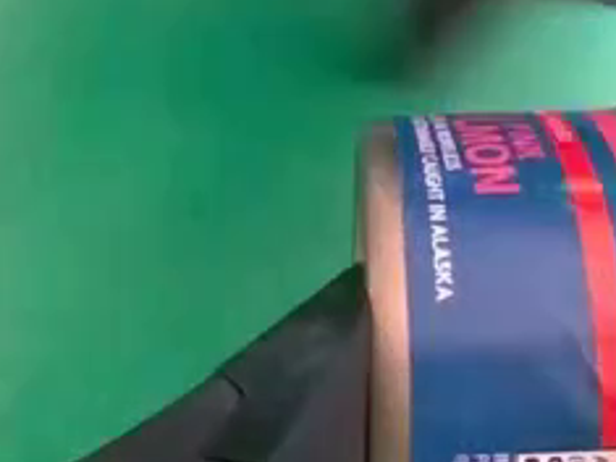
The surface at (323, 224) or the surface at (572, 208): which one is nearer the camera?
The surface at (572, 208)
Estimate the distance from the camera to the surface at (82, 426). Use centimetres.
21.7 cm
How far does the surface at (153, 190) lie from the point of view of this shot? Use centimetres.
24.0 cm
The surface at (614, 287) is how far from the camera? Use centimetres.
8.6 cm
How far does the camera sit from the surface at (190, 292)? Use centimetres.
23.7 cm
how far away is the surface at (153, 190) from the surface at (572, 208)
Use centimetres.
16.5 cm
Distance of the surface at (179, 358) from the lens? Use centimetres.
23.2 cm
